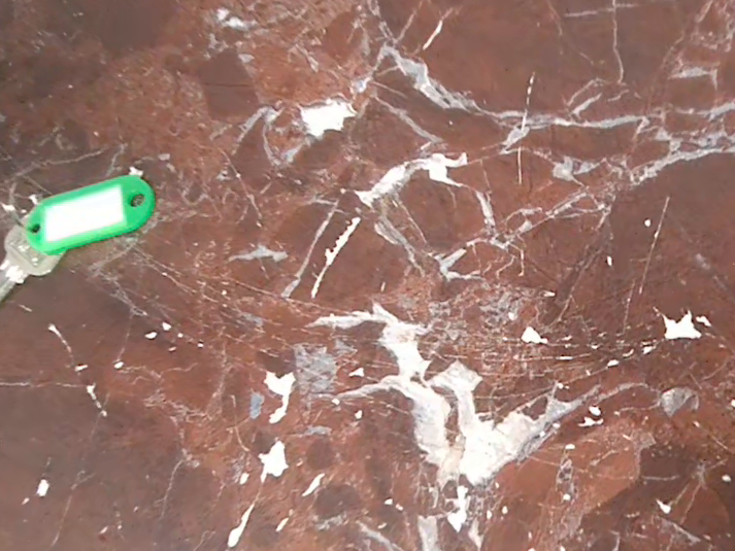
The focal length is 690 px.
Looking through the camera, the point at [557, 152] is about 0.250 meters away.
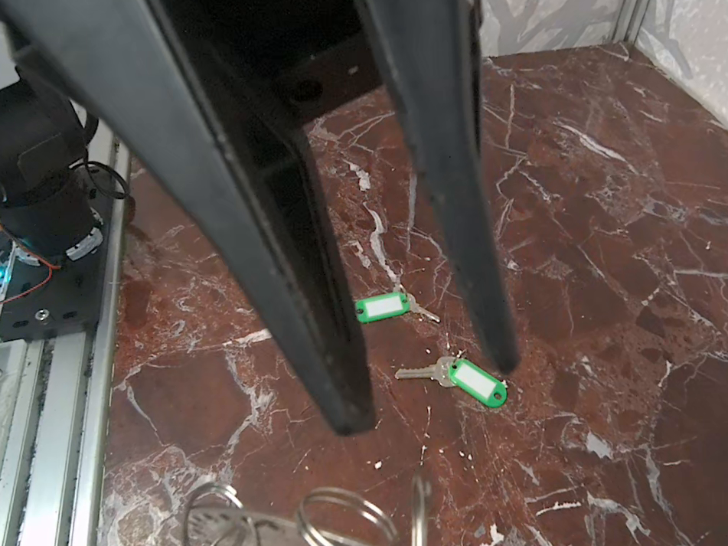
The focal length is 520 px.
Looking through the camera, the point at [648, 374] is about 0.392 meters away.
